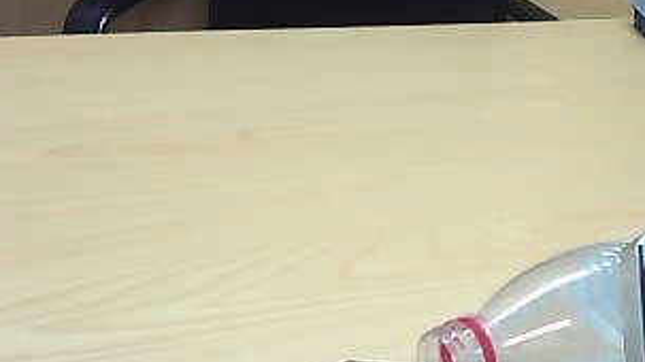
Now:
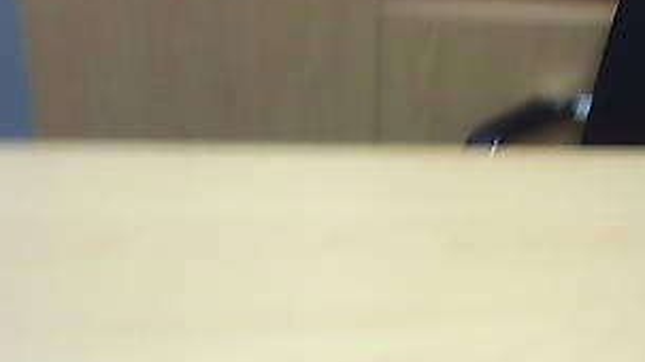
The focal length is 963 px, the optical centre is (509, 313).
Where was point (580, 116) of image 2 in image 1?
out of view
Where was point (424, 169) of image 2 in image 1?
[7, 65]
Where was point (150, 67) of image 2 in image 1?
out of view
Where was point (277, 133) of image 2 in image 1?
out of view
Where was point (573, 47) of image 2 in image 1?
out of view
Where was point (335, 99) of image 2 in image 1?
out of view
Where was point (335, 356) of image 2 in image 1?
out of view
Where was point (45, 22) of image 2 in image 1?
out of view
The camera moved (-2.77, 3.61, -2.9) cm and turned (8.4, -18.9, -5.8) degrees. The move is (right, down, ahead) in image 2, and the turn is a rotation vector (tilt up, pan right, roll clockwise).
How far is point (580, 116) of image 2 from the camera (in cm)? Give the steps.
Match in image 1: out of view, so can't triangulate
Depth by eye ≈ 159.4 cm
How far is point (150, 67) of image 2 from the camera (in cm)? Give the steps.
Match in image 1: out of view, so can't triangulate
Depth by eye ≈ 141.8 cm
